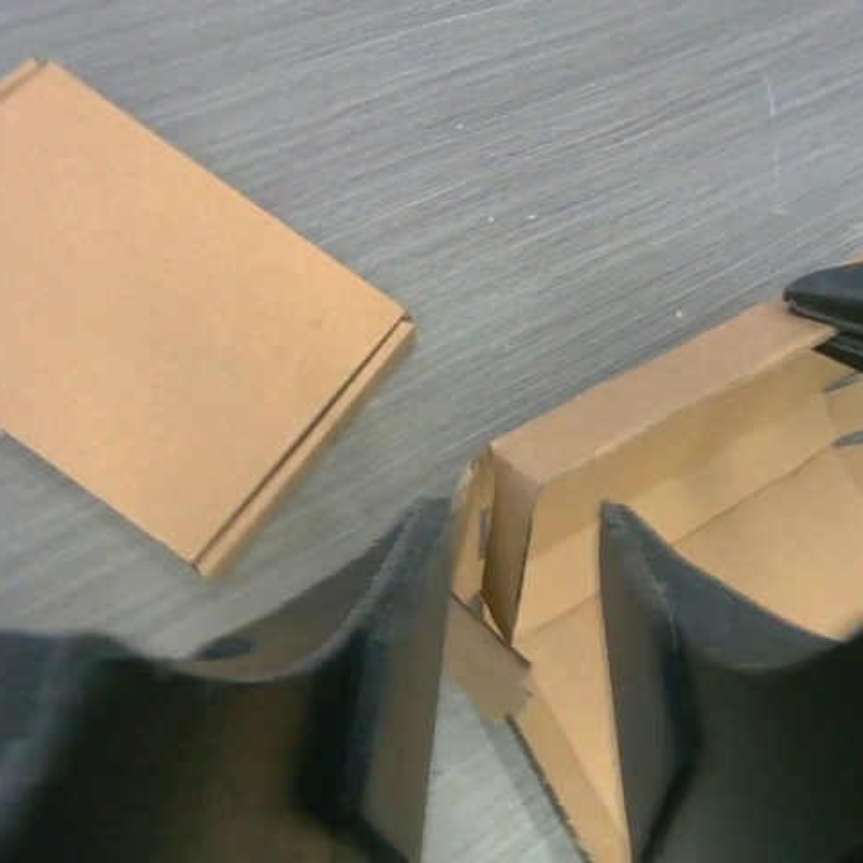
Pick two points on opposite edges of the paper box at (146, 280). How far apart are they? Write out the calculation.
Physical span ≈ 13.2 cm
Edges: (27, 447), (219, 180)
Apparent span = sqrt((219 - 27)^2 + (447 - 180)^2) = 329 px
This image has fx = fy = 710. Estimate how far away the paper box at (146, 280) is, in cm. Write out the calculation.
Depth = focal length * physical span / apparent span = 710 * 13.2 / 329 = 28.5 cm
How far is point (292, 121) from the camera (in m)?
0.352
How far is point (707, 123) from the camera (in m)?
0.404
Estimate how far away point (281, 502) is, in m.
0.287
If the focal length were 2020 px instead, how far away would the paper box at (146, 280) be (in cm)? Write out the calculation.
Depth = focal length * physical span / apparent span = 2020 * 13.2 / 329 = 81.0 cm
